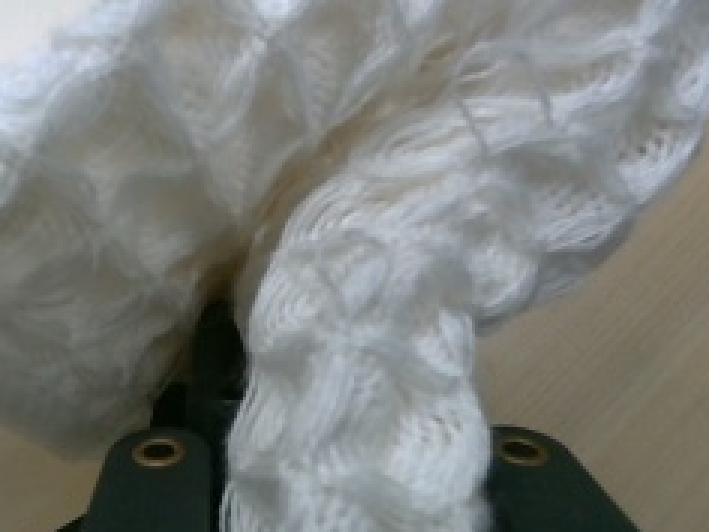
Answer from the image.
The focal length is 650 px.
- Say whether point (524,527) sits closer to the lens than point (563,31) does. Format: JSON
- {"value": true}
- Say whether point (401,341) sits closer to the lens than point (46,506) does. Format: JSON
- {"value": true}
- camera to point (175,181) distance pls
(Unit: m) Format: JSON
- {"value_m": 0.083}
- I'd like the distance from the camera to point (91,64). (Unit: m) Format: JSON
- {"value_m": 0.074}
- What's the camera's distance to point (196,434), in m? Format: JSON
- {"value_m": 0.075}
